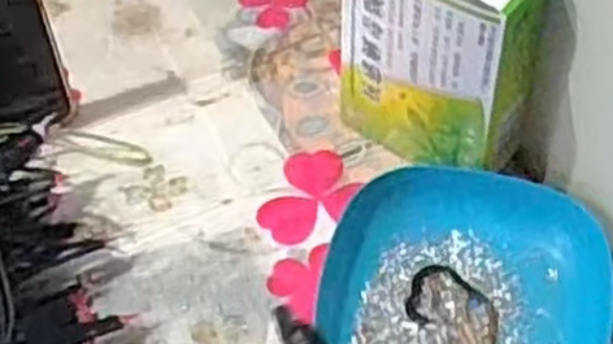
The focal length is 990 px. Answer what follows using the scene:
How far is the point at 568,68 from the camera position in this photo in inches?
18.76

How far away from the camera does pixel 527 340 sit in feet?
1.570

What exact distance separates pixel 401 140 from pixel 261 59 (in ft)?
0.371

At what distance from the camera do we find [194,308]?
19.76 inches

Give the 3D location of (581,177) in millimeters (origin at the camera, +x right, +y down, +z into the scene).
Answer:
(143, 3, 505)

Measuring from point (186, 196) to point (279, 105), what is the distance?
0.081 meters

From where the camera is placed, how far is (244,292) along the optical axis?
505mm

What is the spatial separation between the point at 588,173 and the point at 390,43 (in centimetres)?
12.2

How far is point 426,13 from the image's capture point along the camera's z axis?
45.6 centimetres

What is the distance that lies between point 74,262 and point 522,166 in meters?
0.243

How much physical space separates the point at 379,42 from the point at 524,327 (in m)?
0.159

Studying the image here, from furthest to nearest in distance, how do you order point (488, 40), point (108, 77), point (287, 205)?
point (108, 77), point (287, 205), point (488, 40)

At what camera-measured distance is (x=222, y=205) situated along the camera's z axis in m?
0.535

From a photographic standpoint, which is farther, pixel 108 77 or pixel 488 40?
pixel 108 77

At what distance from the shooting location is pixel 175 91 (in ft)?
1.932

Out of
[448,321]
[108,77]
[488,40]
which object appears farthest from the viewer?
[108,77]

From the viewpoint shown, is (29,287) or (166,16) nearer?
(29,287)

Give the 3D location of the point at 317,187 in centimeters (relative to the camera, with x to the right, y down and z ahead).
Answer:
(0.6, 0.8, 54.5)

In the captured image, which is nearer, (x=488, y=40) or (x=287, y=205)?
(x=488, y=40)

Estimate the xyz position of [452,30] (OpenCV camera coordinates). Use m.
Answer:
(0.068, -0.066, 0.452)

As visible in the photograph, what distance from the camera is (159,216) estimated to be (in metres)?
0.535

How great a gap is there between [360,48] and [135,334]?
0.588 feet

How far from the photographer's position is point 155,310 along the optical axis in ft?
1.642
